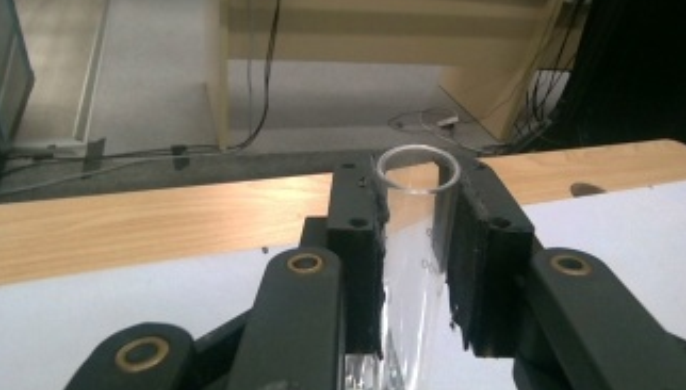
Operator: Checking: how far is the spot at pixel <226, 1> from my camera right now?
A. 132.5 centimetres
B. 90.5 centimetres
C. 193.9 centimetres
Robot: A. 132.5 centimetres
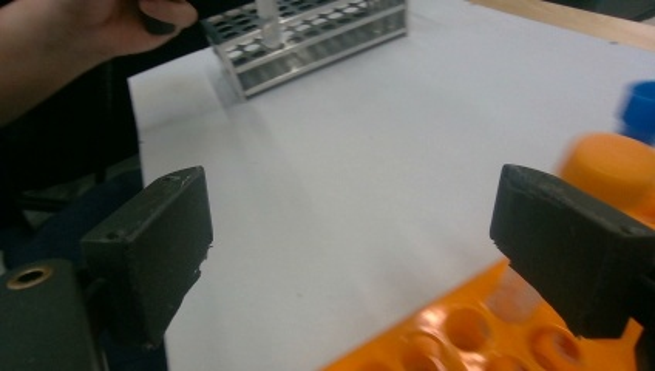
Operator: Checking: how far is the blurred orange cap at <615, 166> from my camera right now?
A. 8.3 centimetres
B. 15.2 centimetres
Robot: A. 8.3 centimetres
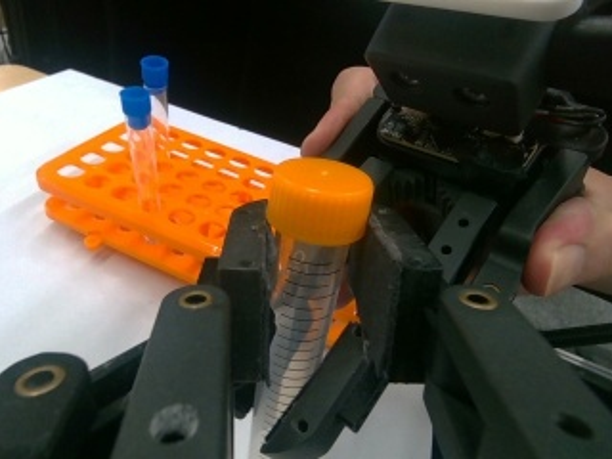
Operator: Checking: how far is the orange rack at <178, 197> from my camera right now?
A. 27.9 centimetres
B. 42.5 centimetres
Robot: A. 27.9 centimetres
